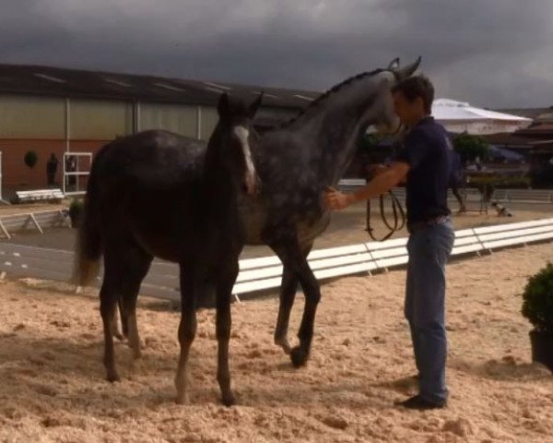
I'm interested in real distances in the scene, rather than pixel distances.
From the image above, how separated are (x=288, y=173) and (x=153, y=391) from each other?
6.39ft

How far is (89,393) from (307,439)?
1.64m

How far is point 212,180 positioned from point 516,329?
14.7 feet

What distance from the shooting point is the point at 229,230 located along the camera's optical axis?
5.91 metres

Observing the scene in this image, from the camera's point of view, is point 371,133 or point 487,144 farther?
point 487,144

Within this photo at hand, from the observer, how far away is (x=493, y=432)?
223 inches

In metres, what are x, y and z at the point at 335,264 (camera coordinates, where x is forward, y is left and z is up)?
(13.12, -0.81, -0.59)

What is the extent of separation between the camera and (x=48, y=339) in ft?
26.2

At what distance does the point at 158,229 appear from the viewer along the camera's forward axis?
622 centimetres

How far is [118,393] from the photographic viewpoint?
6266 mm

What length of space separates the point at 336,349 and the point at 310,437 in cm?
250

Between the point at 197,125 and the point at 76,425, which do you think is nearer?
the point at 76,425

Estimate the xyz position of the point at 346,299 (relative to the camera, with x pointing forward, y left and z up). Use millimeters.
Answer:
(11023, -798, -893)

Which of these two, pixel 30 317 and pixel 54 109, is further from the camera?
pixel 54 109

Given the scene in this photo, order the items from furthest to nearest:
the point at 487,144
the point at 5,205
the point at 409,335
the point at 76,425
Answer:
the point at 487,144
the point at 5,205
the point at 409,335
the point at 76,425

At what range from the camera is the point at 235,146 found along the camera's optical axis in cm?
553

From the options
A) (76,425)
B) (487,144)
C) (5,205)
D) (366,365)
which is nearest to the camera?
(76,425)

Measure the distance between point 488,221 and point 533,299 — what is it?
16516 millimetres

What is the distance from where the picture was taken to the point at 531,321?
7770 millimetres

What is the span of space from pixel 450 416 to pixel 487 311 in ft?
14.8

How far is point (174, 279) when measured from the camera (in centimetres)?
1073

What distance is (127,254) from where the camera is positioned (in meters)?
6.80

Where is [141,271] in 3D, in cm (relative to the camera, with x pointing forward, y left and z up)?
(724, 102, -38)
